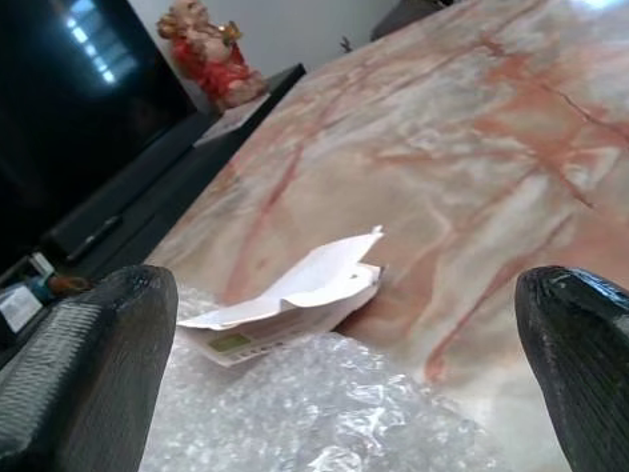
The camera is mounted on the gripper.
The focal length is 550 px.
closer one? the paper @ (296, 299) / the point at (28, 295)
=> paper @ (296, 299)
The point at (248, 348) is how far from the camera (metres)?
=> 0.254
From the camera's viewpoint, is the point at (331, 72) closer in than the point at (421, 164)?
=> no
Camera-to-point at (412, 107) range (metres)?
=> 0.530
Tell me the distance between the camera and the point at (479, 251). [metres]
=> 0.285
